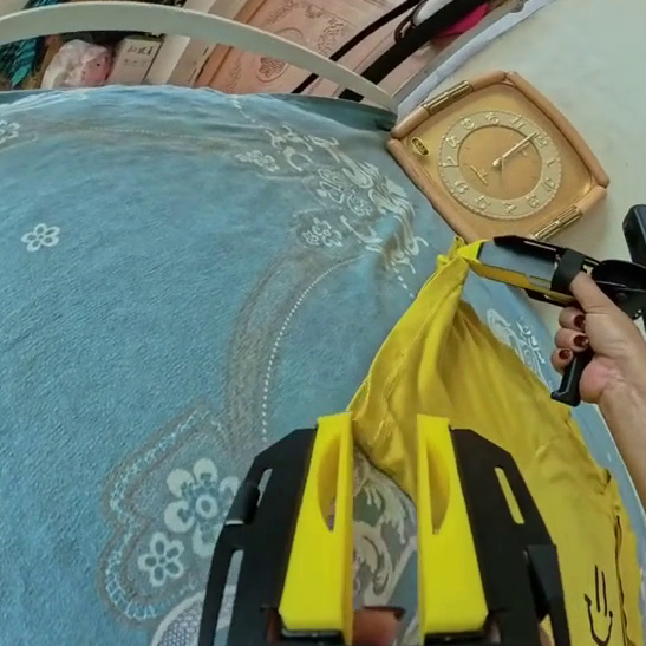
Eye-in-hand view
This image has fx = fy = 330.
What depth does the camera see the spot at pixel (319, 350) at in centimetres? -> 30.4 centimetres
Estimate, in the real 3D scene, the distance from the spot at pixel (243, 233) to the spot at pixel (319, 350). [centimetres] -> 14.8 centimetres
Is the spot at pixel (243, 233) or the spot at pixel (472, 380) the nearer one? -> The spot at pixel (243, 233)
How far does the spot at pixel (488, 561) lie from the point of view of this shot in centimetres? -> 5.4 centimetres
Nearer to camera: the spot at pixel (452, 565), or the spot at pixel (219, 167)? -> The spot at pixel (452, 565)
